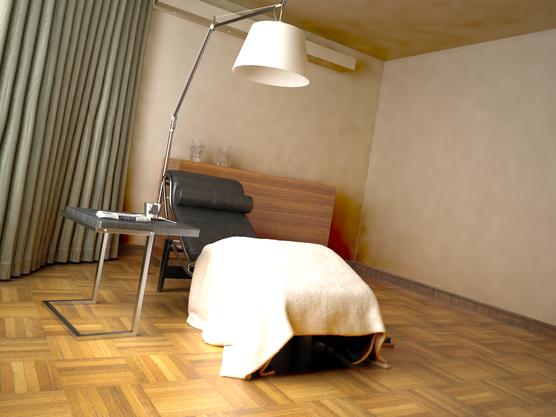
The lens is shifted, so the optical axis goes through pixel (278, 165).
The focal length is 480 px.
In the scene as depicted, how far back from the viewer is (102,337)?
214 cm

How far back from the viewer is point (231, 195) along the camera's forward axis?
337cm

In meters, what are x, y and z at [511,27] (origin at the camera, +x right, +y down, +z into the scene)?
(2.02, -1.18, 4.13)

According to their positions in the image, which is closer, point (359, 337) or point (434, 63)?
point (359, 337)

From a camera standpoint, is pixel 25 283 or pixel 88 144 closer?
pixel 25 283

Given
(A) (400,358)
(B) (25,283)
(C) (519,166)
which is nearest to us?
(A) (400,358)

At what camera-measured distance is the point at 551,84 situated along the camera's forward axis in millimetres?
3954

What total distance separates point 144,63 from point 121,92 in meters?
0.55

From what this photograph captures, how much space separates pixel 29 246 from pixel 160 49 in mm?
2070

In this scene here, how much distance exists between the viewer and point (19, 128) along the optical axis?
2730 millimetres

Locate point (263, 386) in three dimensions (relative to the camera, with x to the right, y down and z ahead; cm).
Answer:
(-6, 88, 191)

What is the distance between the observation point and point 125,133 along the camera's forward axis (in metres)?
3.83

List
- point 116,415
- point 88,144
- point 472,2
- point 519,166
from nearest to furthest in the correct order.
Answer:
1. point 116,415
2. point 88,144
3. point 472,2
4. point 519,166

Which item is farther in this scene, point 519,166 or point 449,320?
point 519,166

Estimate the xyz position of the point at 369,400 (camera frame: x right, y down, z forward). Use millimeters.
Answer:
(369, 951, 1936)

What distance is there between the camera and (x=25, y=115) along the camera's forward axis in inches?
110

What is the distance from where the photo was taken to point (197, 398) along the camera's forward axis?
1717 millimetres

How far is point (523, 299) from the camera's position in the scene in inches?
152

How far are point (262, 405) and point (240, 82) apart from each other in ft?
11.2

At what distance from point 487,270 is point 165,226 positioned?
10.0 feet

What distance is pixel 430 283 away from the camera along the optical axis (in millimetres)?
4639

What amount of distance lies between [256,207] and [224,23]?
68.8 inches

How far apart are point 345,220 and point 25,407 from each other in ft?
14.1
